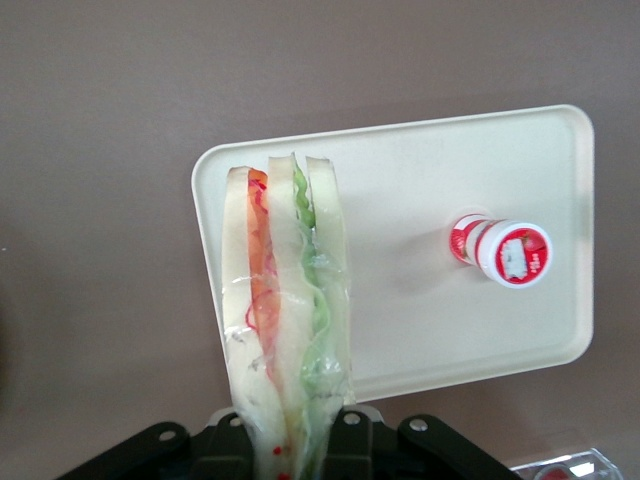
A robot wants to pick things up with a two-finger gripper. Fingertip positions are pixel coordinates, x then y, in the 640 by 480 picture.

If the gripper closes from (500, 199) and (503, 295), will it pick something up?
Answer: Yes

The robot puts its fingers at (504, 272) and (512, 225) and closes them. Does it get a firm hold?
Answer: No

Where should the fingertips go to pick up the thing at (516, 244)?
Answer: [[483, 289], [515, 207]]

